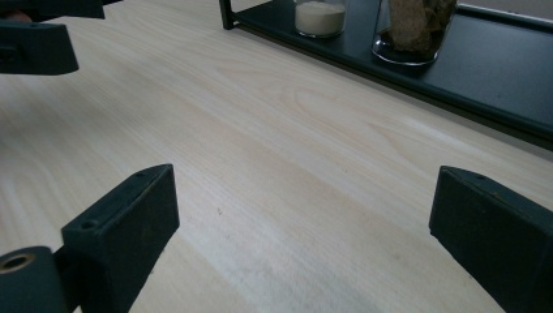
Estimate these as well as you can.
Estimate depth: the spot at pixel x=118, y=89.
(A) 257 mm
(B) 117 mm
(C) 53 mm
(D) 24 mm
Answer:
(A)
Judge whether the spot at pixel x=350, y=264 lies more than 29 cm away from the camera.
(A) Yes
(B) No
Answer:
(B)
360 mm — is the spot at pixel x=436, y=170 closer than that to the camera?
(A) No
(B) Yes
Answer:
(B)
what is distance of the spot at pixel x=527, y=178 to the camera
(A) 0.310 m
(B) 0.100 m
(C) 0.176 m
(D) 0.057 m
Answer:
(C)
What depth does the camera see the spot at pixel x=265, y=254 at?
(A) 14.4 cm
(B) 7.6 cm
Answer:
(A)
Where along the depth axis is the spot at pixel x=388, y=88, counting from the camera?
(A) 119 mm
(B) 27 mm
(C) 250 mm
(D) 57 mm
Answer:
(C)
